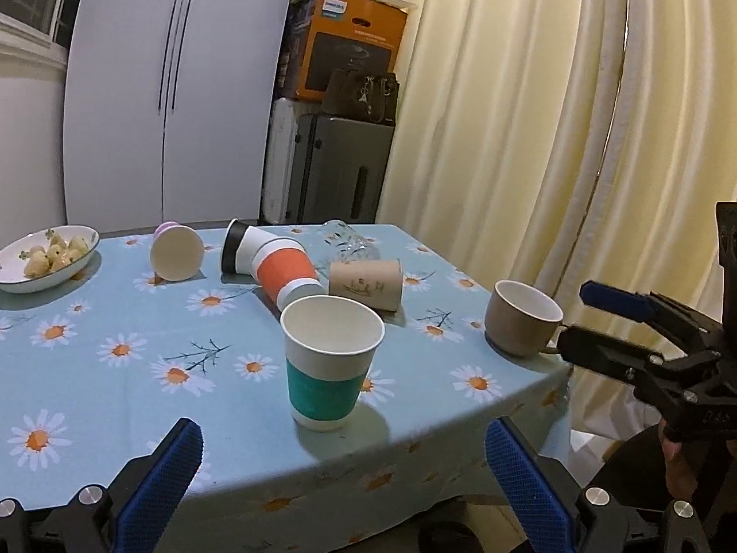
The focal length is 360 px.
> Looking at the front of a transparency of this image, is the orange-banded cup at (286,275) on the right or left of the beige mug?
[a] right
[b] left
[b]
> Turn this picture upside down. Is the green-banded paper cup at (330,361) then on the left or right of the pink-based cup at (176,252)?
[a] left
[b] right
[a]
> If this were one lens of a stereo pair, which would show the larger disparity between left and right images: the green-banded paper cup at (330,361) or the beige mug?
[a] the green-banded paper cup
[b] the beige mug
[a]
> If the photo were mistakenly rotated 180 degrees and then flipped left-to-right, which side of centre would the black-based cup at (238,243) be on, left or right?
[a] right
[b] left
[b]
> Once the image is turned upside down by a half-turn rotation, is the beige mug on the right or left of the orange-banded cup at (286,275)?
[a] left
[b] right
[a]
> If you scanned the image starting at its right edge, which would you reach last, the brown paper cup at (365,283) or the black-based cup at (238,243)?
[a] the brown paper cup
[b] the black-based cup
[b]
